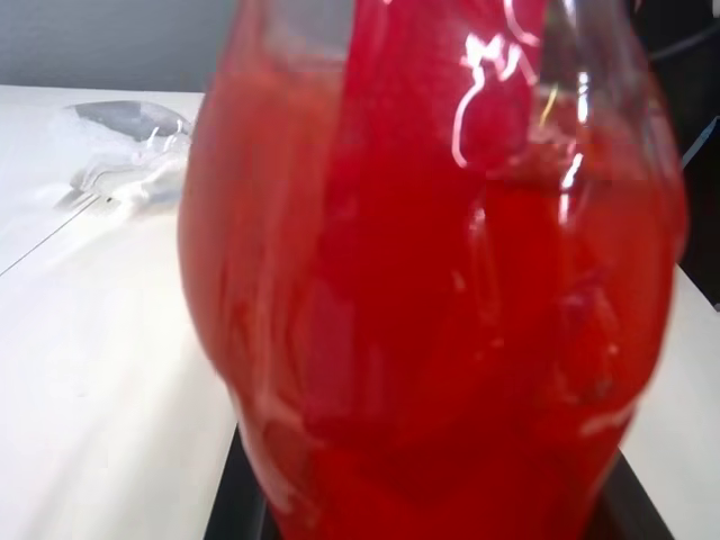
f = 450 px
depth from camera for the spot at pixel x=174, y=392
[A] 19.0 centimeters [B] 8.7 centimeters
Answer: A
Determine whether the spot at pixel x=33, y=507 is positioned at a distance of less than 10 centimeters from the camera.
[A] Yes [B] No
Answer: B
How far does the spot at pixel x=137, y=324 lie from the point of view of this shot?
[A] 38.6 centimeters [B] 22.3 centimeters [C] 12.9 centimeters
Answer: B
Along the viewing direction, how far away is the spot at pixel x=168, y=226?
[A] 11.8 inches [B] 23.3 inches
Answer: A
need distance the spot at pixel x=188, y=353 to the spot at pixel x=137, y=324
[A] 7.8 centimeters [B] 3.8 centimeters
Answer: B
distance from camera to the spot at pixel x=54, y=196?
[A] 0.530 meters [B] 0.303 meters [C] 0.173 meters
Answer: B
